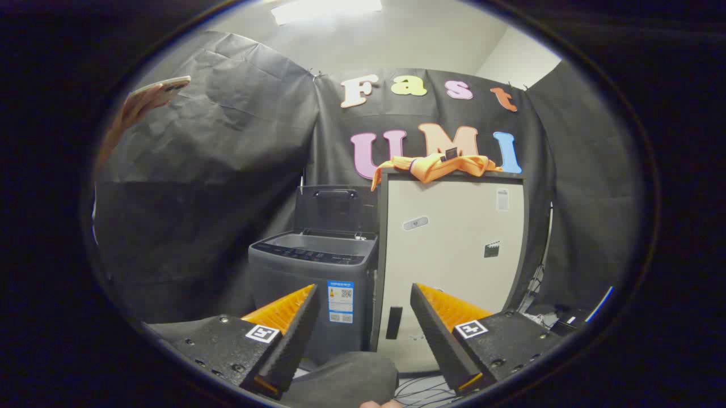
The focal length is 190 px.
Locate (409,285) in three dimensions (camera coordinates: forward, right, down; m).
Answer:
(0.395, 0.097, 0.200)

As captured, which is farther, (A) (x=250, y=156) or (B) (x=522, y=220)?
(A) (x=250, y=156)

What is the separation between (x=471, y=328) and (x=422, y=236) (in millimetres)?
340

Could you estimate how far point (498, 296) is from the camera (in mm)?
360

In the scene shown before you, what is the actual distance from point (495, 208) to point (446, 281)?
0.232m

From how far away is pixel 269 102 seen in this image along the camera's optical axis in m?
0.652

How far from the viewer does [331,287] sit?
16.01 inches

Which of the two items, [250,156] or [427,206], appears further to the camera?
[250,156]

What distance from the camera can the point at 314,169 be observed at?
96.1 centimetres

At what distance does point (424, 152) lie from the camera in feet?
2.950

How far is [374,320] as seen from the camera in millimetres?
408

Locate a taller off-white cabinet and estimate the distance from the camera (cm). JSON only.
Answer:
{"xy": [454, 255], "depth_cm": 38.2}

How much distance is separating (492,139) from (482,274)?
3.078ft

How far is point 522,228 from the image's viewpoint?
1.155 ft

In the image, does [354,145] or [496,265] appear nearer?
[496,265]

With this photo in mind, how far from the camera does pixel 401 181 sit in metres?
0.401

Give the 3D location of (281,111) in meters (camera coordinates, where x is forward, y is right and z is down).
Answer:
(0.734, -0.436, -0.580)

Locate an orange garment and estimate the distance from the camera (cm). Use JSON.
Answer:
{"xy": [437, 166], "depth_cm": 35.9}

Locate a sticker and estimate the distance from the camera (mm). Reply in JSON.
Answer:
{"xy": [341, 302], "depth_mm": 409}

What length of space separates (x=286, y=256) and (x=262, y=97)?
81.4 cm
